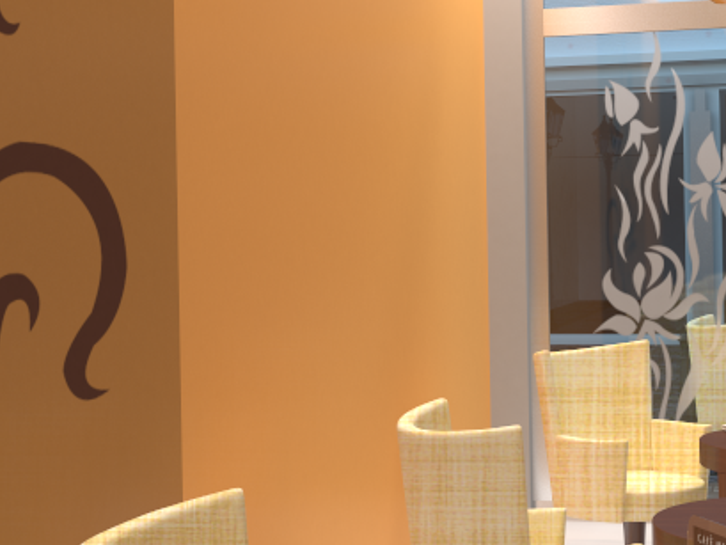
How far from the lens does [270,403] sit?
4.97 meters

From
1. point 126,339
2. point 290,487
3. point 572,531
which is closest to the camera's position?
point 126,339

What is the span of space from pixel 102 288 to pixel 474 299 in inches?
164

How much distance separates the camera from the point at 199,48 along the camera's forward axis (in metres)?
4.43

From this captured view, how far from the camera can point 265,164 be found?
4.94 metres

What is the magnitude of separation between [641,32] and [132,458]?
15.6ft

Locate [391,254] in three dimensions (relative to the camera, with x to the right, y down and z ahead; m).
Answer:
(0.12, -0.07, 6.35)

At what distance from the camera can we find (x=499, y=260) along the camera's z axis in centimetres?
811

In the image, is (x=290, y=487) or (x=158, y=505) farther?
(x=290, y=487)

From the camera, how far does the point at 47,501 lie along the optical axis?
356 centimetres

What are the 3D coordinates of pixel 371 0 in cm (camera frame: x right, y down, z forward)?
(3, -106, 611)

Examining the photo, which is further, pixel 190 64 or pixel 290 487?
pixel 290 487

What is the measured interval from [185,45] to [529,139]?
4.02 metres

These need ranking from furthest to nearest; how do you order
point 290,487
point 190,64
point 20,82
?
point 290,487 → point 190,64 → point 20,82

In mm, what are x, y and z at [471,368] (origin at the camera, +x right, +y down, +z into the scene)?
(532, 469, 7726)

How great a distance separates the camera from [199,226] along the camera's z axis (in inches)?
174

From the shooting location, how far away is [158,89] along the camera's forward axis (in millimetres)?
4164

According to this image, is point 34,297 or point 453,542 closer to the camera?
point 34,297

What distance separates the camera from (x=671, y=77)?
7.91 meters

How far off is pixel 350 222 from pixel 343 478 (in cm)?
93

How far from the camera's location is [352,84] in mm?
5849

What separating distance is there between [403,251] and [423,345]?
20.0 inches

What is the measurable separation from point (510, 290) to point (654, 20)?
156 centimetres
